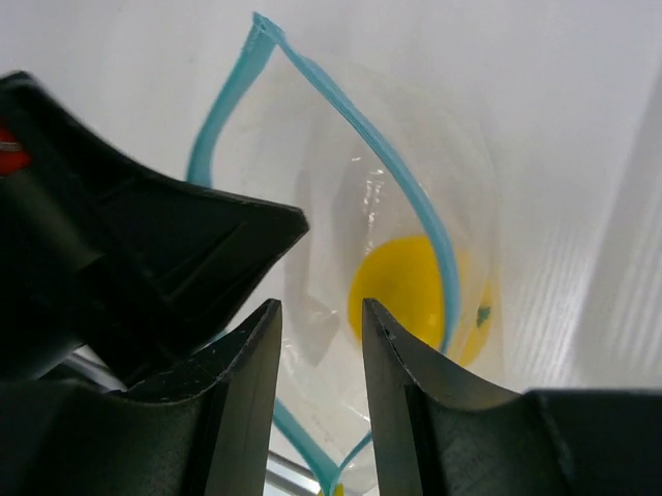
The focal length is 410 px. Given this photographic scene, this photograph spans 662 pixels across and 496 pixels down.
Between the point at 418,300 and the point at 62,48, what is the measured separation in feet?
1.26

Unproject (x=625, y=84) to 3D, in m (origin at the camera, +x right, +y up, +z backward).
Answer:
(0.171, 0.098, -0.233)

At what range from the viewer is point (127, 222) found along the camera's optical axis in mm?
131

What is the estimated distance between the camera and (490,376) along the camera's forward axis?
0.854 ft

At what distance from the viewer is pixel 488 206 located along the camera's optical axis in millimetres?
258

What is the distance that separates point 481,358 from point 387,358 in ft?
0.64

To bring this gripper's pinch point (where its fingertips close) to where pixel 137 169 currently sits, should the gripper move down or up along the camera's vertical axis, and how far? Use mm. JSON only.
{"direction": "up", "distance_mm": 46}

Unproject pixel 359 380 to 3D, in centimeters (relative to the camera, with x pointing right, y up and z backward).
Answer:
(2.0, -9.3, -29.1)

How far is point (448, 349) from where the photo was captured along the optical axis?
10.54 inches

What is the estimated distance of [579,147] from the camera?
24.1 centimetres

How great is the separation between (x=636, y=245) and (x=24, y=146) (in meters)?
0.29

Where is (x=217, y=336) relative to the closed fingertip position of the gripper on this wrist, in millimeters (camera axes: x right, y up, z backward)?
(-40, -13, -7)

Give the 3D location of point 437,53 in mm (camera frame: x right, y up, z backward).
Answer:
(70, 131, -265)

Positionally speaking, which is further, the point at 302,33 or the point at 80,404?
the point at 302,33

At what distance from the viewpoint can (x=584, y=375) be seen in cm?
24.4

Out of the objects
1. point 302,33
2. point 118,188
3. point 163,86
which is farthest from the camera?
point 163,86

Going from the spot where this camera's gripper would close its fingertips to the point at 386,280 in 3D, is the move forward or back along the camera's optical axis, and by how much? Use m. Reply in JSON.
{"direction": "forward", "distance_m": 0.127}

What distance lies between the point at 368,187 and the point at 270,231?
0.400 ft

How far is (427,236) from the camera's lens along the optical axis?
0.27 meters

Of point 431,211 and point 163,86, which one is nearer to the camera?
point 431,211

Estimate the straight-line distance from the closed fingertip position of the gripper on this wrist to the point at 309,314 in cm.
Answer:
15.4

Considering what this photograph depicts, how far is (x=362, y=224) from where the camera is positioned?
0.28 m

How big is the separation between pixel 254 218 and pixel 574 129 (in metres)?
0.20

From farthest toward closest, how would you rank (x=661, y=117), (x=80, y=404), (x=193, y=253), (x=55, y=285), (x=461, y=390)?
(x=661, y=117), (x=193, y=253), (x=55, y=285), (x=461, y=390), (x=80, y=404)

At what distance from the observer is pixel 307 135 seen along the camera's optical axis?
294mm

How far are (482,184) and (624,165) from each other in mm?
79

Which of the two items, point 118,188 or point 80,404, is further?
point 118,188
